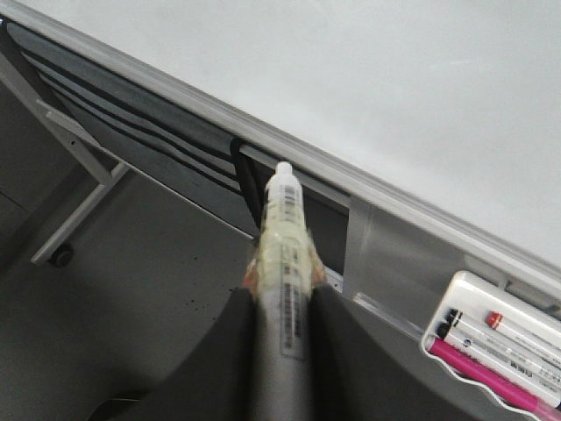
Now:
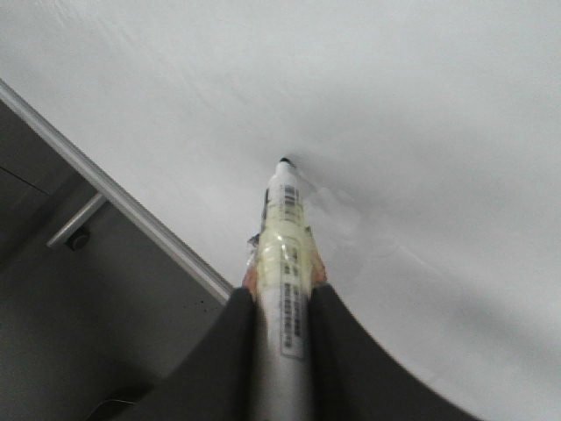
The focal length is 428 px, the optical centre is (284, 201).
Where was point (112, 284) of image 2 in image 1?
[100, 295]
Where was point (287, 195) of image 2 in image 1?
moved
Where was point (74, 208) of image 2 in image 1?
[57, 226]
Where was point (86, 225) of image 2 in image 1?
[69, 241]
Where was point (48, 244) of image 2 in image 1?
[32, 260]
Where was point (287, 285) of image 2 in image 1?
moved
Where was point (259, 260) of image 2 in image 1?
moved
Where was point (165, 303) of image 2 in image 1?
[155, 307]
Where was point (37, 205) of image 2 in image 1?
[20, 223]
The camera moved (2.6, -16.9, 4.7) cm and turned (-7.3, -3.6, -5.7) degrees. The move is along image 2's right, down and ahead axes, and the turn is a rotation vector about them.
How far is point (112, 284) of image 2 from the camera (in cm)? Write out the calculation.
Same point in image 1: (100, 295)
Lens distortion: small
With the camera's turn undone = (100, 295) rotated by (7.3, 3.6, 5.7) degrees = (128, 221)
Parallax in y = 221 − 284 = -63 px
Pixels from centre = 221 − 201 = 20 px
Depth = (focal length × move down − pixels from centre × move ahead) / parallax = (428 × (-16.9) − 20 × 4.7) / (-63) = (-7233.2 − 94) / (-63) = -7327.2 / (-63) = 116.3 cm
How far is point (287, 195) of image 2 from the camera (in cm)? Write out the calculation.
Same point in image 1: it moved, so can't triangulate
Estimated depth ≈ 14.9 cm
